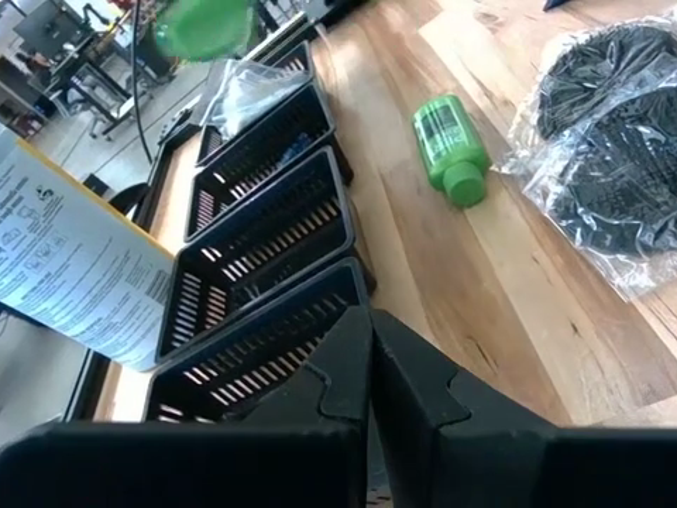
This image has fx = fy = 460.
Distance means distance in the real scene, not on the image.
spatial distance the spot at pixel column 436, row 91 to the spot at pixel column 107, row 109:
5873 mm
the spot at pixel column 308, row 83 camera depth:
422 mm
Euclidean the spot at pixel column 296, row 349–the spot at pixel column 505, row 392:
124 mm
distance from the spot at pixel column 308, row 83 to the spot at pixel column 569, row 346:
324 mm
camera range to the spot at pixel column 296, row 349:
277 mm
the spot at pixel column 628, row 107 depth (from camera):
242 mm
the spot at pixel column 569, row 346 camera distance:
198 mm
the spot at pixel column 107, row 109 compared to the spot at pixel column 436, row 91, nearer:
the spot at pixel column 436, row 91
